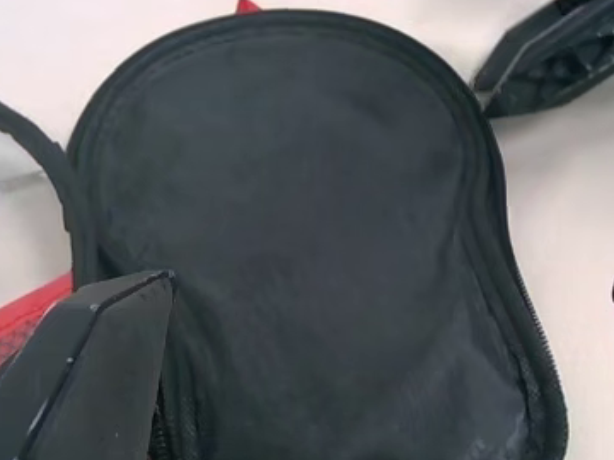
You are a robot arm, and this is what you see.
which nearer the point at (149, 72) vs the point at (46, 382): the point at (46, 382)
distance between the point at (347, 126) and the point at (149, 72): 93 mm
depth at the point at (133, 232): 244 mm
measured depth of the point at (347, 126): 274 mm
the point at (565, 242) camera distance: 241 mm
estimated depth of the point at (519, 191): 258 mm
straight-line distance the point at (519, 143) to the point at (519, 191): 28 mm
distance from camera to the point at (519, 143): 275 mm
